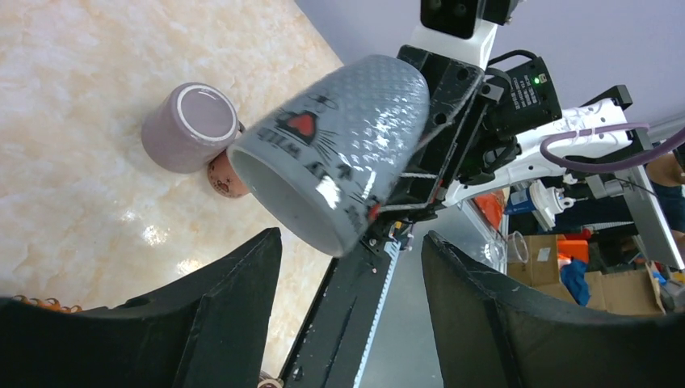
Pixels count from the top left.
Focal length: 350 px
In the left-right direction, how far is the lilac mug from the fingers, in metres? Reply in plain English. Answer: Looks like 0.17 meters to the left.
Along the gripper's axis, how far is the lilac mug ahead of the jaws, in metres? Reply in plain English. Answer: About 0.23 meters.
